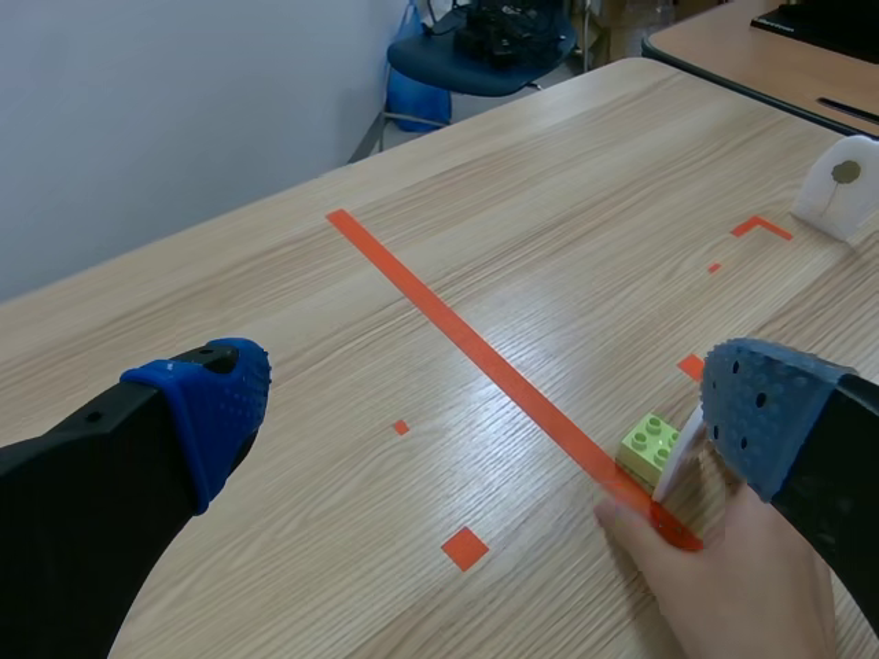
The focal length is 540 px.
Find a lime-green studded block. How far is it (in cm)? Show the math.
Position in the image: (646, 449)
Opposite edges: (633, 471), (665, 423)
Span in pixels = √((665 - 633)² + (471 - 423)²) = 58 px
True span ≈ 3.7 cm
Depth = focal length · true span / span in pixels = 540 · 3.7 / 58 = 34.4 cm
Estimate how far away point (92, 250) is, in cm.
84.1
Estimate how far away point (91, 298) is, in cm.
43.8
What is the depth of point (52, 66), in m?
0.715
